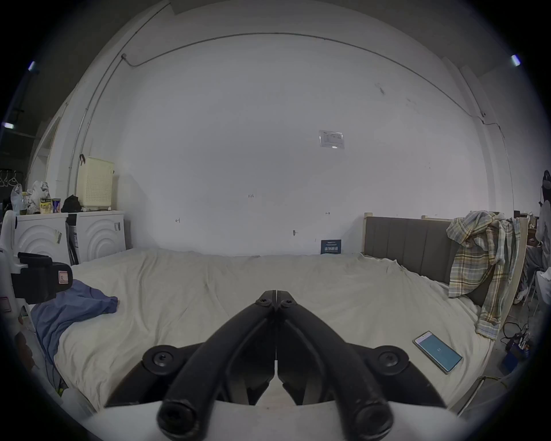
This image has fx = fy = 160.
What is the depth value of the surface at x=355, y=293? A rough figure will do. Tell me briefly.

I'd say 0.6 m.

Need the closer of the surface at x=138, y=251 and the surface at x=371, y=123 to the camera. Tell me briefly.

The surface at x=138, y=251 is nearer.

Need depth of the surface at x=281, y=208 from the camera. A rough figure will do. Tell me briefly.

It's 1.3 m away.

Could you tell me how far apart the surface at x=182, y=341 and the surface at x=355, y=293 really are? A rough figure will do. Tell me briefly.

They're about 0.6 m apart.

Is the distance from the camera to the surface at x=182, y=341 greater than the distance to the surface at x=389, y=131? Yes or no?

no

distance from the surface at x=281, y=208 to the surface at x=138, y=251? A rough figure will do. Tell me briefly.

My estimate is 1.2 m.

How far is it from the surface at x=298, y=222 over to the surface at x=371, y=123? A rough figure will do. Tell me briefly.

About 1.2 m.

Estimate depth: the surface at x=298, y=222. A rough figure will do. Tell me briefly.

Close to 1.3 m.

